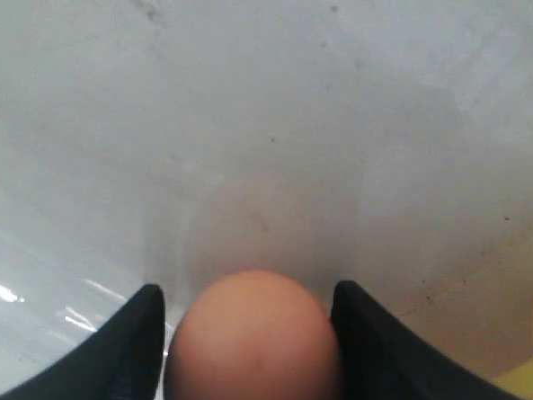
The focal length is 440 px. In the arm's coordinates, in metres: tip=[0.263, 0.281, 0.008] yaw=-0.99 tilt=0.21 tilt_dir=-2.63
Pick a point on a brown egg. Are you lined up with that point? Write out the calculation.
Brown egg: at (251, 355)
Spot straight below the gripper: (250, 310)
Gap right in the picture ≈ 0.000 m
Gap up in the picture ≈ 0.013 m (as if seen from straight overhead; perspective puts the point's pixel below the landing spot)
Picture right, in the arm's axes = (cos(yaw), sin(yaw)) = (cos(-0.99), sin(-0.99)) = (0.549, -0.836)
Picture up, in the arm's axes = (-sin(yaw), cos(yaw)) = (0.836, 0.549)
Move = gap right × picture right + gap up × picture up = 0.000 × (0.549, -0.836) + 0.013 × (0.836, 0.549) = (0.011, 0.007) m
Target = tip + move = (0.263, 0.281) + (0.011, 0.007) = (0.274, 0.288) m
Distance to move = √(0.011² + 0.007²) = 0.013 m
Lined up (within 0.02 m)? 0.013 < 0.02, so yes
